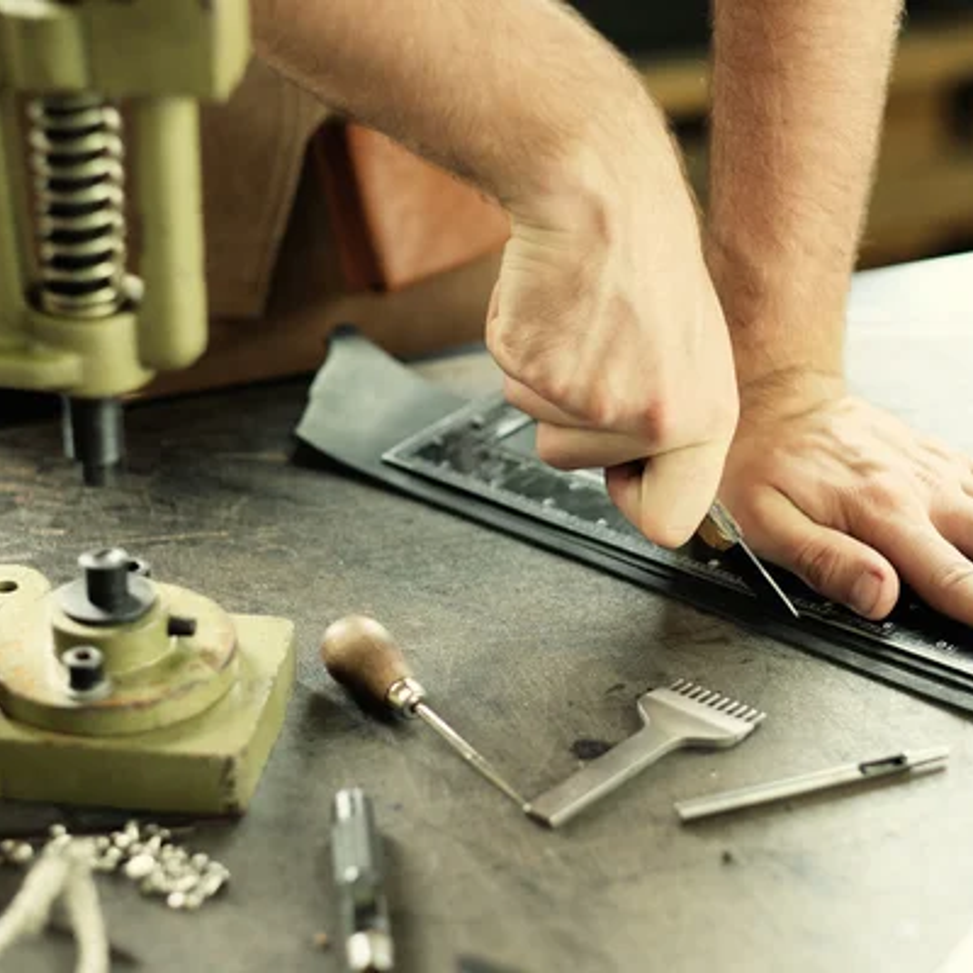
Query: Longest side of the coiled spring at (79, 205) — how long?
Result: roughly 68 mm
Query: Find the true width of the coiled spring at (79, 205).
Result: roughly 27 mm
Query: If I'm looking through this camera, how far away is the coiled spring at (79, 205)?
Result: roughly 803 mm
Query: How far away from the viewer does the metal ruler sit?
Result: roughly 1071 mm
